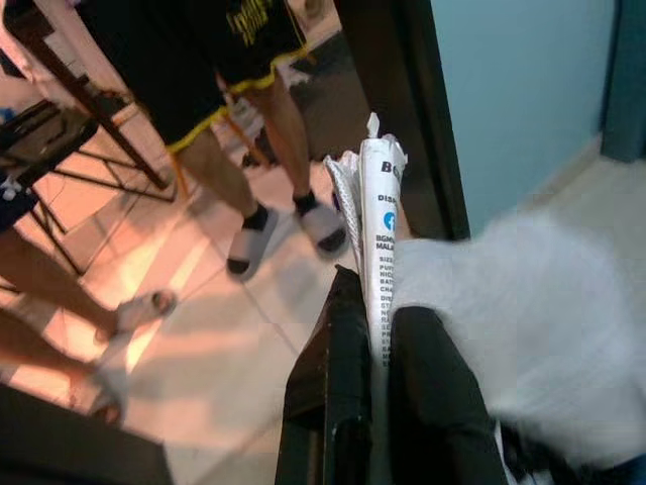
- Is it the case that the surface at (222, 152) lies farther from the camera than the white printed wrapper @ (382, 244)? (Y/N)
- Y.
